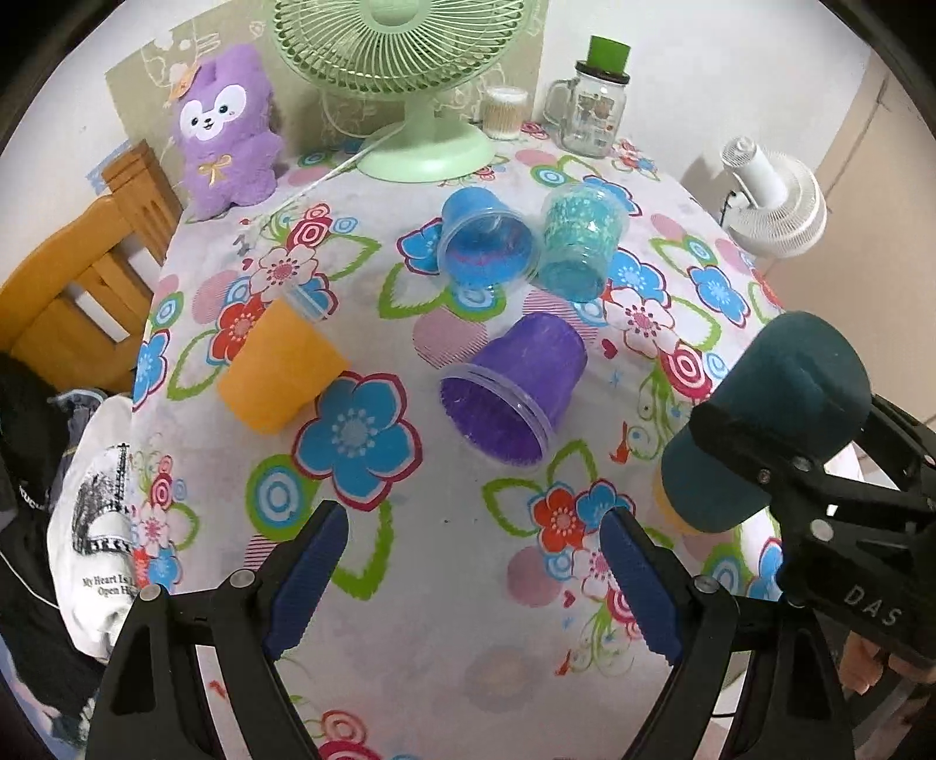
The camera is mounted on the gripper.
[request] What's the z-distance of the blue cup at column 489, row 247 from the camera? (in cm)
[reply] 27.9 cm
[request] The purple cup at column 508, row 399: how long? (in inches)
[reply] 3.6 in
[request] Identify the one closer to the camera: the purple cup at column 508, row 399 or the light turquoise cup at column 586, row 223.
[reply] the purple cup
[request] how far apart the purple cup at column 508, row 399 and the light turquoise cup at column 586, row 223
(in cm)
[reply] 17.0 cm
